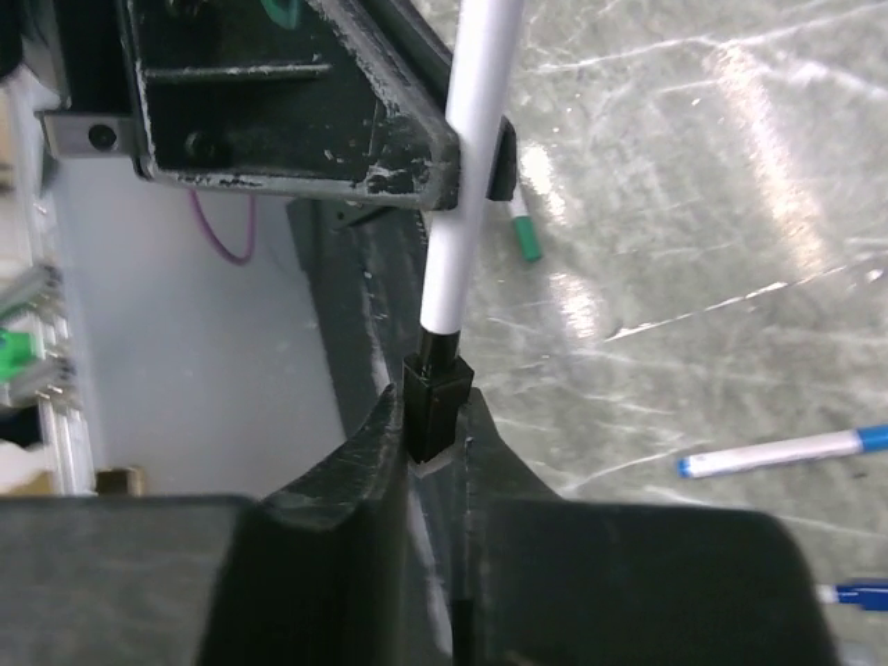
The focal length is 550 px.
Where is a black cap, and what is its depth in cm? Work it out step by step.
Location: (434, 403)
Edge pixels: (403, 396), (466, 398)
Span in the image = √((466 - 403)² + (398 - 396)²) = 63 px
Real span ≈ 1.5 cm
Distance = focal length · real span / span in the image = 550 · 1.5 / 63 = 13.1 cm
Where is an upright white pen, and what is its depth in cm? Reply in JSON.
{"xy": [472, 167], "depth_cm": 9.3}
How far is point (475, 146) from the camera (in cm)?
9.2
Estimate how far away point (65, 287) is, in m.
0.665
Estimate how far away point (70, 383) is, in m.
0.653
